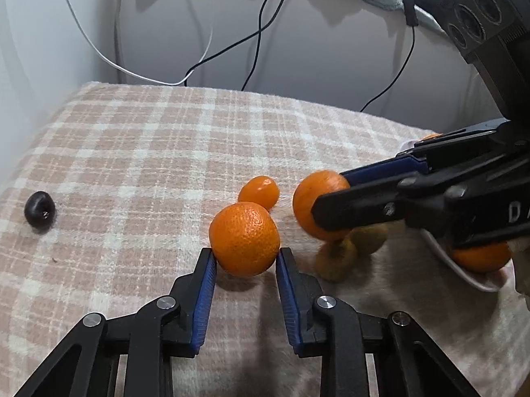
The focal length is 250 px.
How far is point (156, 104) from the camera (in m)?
0.233
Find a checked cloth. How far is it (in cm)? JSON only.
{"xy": [154, 149], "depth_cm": 19.0}
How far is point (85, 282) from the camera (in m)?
0.113
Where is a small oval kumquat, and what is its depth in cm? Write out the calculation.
Location: (259, 191)
Endpoints: (243, 185), (279, 197)
Apparent size = √((279 - 243)² + (197 - 185)²) = 38 px
Real size ≈ 2.4 cm
Distance from the camera = focal length · real size / apparent size = 250 · 2.4 / 38 = 15.8 cm
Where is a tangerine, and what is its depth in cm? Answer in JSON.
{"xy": [245, 240], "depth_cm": 10.6}
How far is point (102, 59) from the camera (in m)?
0.305
